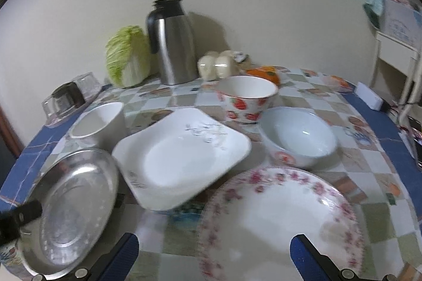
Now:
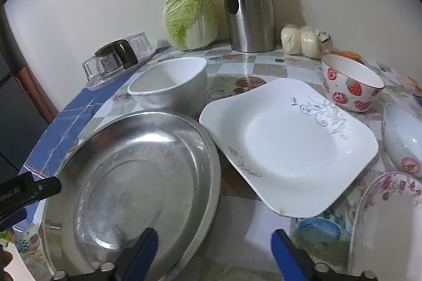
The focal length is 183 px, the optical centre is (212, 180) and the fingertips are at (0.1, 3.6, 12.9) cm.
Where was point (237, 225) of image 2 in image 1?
[132, 223]
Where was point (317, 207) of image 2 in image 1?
[175, 203]
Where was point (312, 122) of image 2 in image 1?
[200, 141]
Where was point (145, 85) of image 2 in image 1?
[84, 128]
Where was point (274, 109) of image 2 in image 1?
[172, 136]
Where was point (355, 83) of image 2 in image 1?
[238, 100]
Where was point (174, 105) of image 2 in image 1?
[100, 144]
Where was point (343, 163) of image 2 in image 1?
[216, 169]
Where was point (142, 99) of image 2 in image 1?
[79, 141]
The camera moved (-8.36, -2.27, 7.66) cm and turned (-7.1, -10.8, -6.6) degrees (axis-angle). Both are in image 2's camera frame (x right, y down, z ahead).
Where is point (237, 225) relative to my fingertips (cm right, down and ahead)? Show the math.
Match in image 1: (132, 223)
Lens distortion: too large to triangulate
Depth by eye ≈ 15.4 cm
Right of the camera = (x − centre x) × depth / focal length = (237 − 212) × 15.4 / 183 = 2.1 cm
Down from the camera = (y − centre y) × depth / focal length = (225 − 180) × 15.4 / 183 = 3.8 cm
From the fingertips = (right, down, depth) − fingertips = (2.1, 3.8, 15.4) − (0.1, 3.6, 12.9) = (2.0, 0.2, 2.5) cm
Between the fingers? no
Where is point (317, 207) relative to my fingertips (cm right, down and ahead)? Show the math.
Match in image 1: (175, 203)
Lens distortion: too large to triangulate
Depth by eye ≈ 12.1 cm
Right of the camera ≈ 8.0 cm
Down from the camera ≈ 2.0 cm
From the fingertips = (right, down, depth) − fingertips = (8.0, 2.0, 12.1) − (0.1, 3.6, 12.9) = (7.9, -1.6, -0.8) cm
Between the fingers? no
